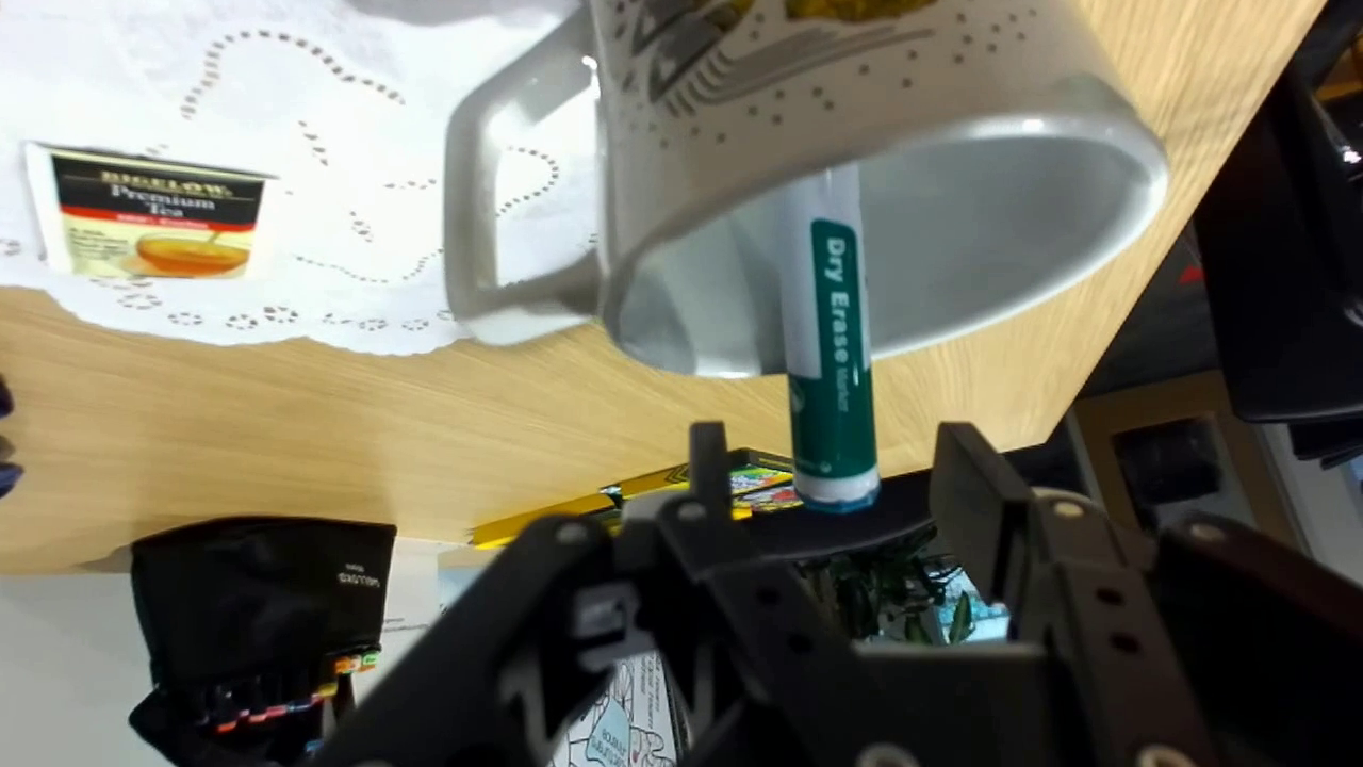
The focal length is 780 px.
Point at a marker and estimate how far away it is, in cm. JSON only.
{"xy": [821, 200], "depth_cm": 14.5}
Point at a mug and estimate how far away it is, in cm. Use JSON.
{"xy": [953, 94], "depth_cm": 9.3}
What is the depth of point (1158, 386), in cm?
438.1
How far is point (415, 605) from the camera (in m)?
0.926
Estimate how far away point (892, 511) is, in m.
1.232
